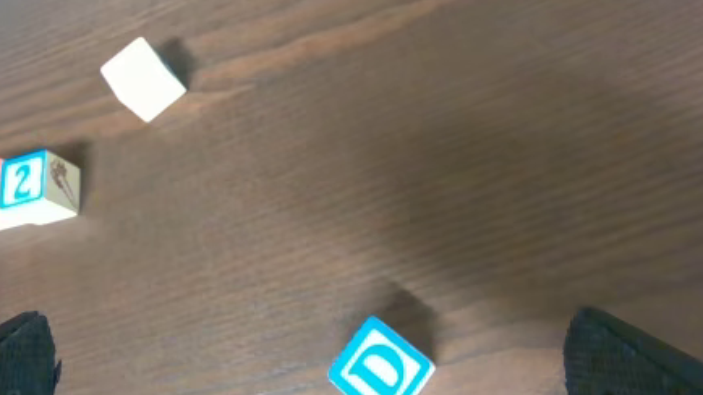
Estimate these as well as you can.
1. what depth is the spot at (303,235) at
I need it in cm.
Approx. 26.0 cm.
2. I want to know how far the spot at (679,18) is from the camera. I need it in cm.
Approx. 25.9 cm.
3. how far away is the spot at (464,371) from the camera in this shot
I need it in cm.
Approx. 23.0 cm.
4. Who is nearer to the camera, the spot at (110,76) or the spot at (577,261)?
The spot at (577,261).
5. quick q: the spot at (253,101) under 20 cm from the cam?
Nope.
